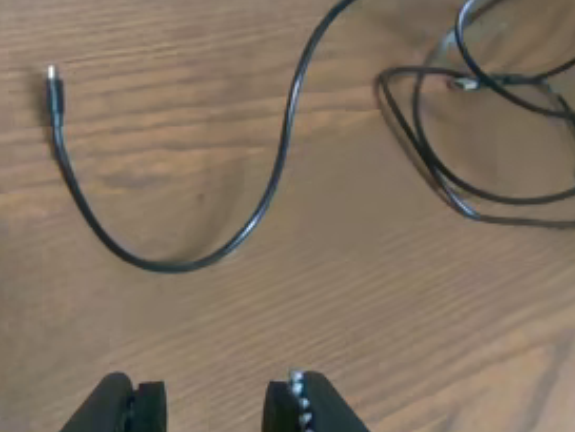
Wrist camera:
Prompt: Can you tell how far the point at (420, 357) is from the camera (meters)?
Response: It's roughly 0.394 meters from the lens.

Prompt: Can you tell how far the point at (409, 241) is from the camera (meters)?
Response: It's roughly 0.430 meters from the lens.

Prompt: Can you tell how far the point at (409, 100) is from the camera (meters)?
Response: It's roughly 0.492 meters from the lens.

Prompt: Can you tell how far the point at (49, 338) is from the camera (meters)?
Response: It's roughly 0.309 meters from the lens.

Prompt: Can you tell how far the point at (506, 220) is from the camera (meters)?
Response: It's roughly 0.474 meters from the lens.

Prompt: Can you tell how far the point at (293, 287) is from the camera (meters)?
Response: It's roughly 0.379 meters from the lens.

